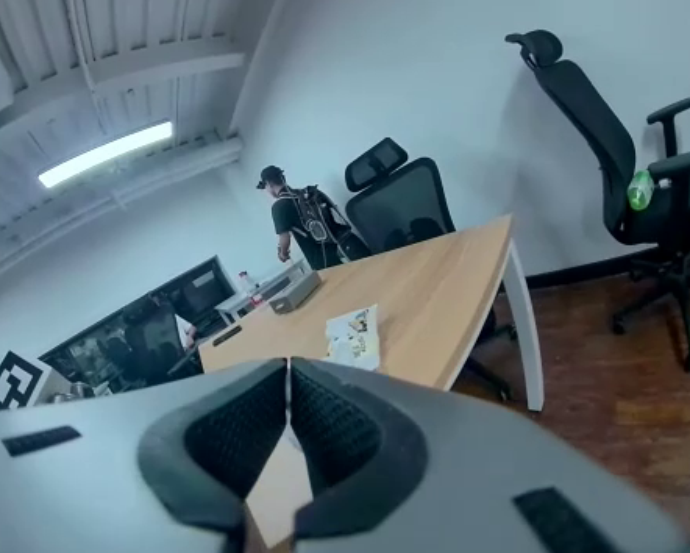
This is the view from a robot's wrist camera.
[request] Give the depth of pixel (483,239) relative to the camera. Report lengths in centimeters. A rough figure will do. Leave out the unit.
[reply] 57
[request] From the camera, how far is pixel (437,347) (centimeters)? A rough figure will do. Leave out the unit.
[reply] 34
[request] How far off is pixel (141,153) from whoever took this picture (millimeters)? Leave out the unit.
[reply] 2034
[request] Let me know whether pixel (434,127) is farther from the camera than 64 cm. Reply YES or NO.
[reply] YES.
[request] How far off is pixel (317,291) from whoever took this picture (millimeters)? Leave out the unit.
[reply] 977
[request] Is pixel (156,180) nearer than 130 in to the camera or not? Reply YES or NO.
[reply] YES.
